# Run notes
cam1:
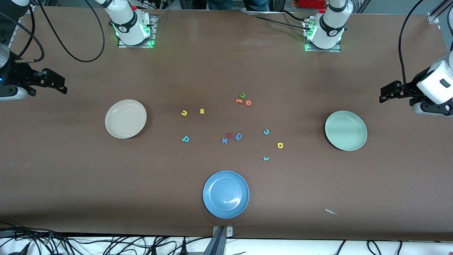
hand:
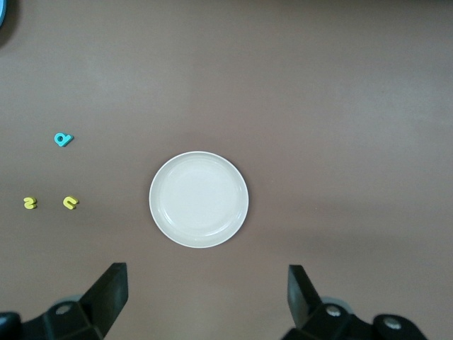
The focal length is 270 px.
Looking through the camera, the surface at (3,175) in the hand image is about 56.9 cm away.
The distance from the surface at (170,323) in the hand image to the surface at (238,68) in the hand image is 56.9 cm.
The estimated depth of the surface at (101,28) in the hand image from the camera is 52.5 cm.
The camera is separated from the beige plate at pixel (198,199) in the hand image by 56.4 cm.
